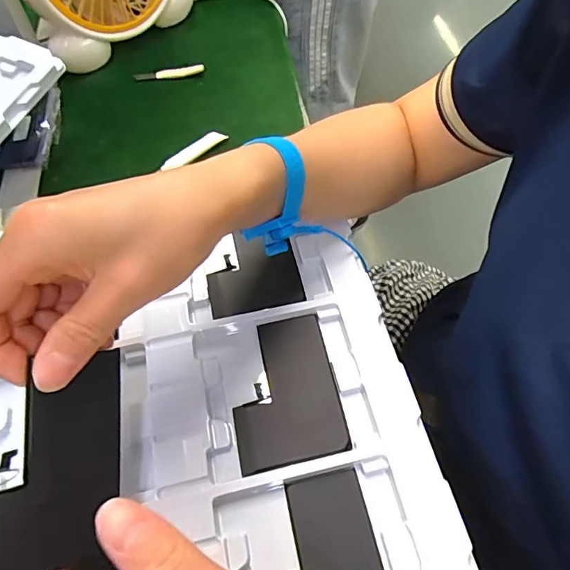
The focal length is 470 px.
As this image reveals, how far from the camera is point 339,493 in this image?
10.79 inches

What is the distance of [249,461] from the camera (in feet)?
0.93

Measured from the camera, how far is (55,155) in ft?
1.72

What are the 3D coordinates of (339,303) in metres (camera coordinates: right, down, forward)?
(0.037, 0.012, 0.326)

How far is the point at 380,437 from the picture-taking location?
0.923ft

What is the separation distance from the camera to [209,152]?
1.693 feet

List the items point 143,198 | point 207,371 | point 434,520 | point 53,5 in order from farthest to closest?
point 53,5
point 207,371
point 434,520
point 143,198

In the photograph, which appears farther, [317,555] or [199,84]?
[199,84]

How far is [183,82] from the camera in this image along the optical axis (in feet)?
1.91

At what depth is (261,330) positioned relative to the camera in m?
0.33

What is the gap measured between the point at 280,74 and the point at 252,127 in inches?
3.92

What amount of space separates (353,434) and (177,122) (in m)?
0.41

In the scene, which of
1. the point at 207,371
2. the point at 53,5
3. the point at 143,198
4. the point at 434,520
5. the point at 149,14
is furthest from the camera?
the point at 149,14

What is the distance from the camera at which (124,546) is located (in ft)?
0.56

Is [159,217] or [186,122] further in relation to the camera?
[186,122]

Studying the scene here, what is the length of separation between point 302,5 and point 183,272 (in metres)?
0.82

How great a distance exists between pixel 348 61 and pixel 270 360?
0.85 metres

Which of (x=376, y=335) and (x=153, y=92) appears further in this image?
(x=153, y=92)

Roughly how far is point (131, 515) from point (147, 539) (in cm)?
1.0

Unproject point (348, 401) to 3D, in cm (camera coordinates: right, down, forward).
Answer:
(4.0, 7.3, 30.2)

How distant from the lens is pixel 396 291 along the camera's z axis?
594 mm

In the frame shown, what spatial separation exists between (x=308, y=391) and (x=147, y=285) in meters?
0.14

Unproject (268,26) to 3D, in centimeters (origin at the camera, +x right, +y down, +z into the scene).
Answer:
(-2.3, -36.6, 65.2)
